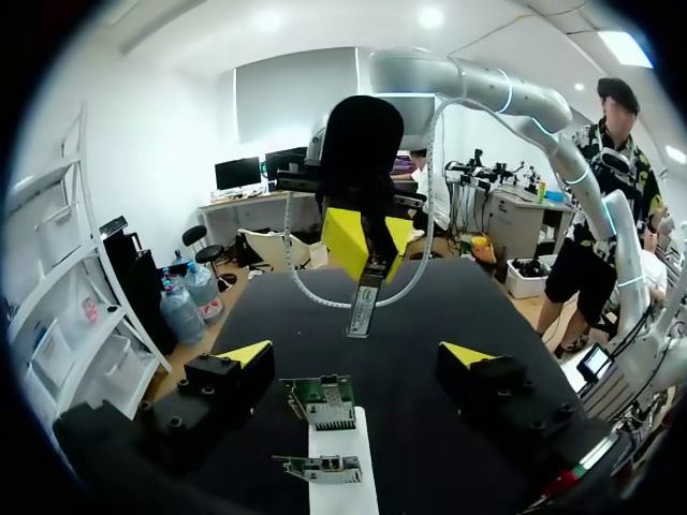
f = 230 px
* **distance from the surface at 515,269 to the surface at 521,146:** 2.09 meters.
* **distance from the surface at 176,187 to the surface at 220,184:** 0.70 meters.
* **distance from the surface at 458,200 to the surface at 342,338:** 2.44 meters.
* **the surface at 350,86 depth value:** 2.17 meters.
* **the surface at 458,200 distance from viewpoint:** 2.34 meters.
